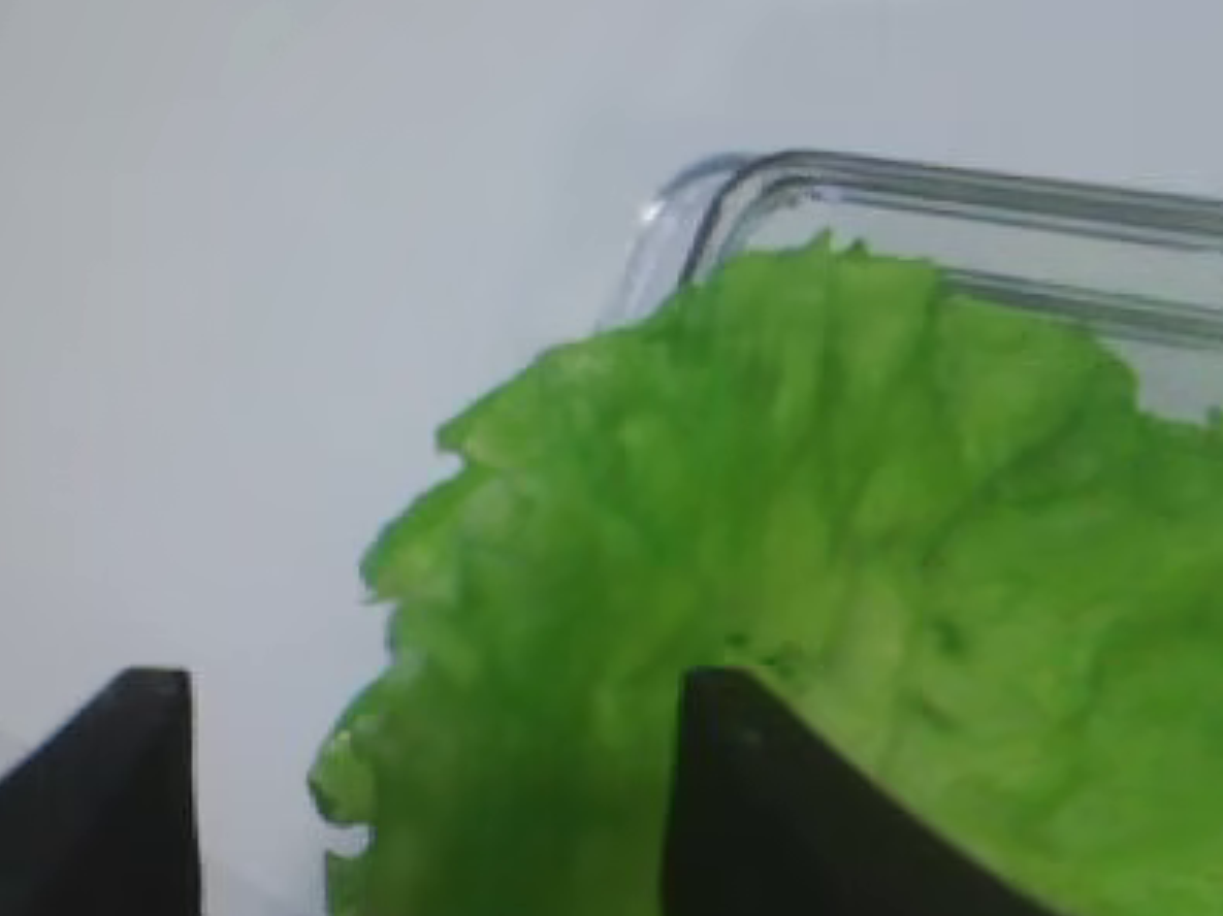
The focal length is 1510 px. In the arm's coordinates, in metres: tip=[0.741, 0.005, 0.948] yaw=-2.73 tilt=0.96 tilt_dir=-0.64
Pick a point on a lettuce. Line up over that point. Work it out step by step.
Lettuce: pixel (1113, 632)
Going straight down, the gripper lands at: (479, 795)
Error right in the image ≈ 0.042 m
Error up in the image ≈ 0.022 m
Image right, in the arm's axes = (cos(yaw), sin(yaw)) = (cos(-2.73), sin(-2.73)) = (-0.916, -0.400)
Image up, in the arm's axes = (-sin(yaw), cos(yaw)) = (0.400, -0.916)
Move = error right × image right + error up × image up = 0.042 × (-0.916, -0.400) + 0.022 × (0.400, -0.916) = (-0.030, -0.037) m
New position = tip + move = (0.741, 0.005) + (-0.030, -0.037) = (0.711, -0.032) m
Length of the move = √((-0.030)² + (-0.037)²) = 0.048 m
Lined up already (within 0.02 m)? 0.048 ≥ 0.02, so no
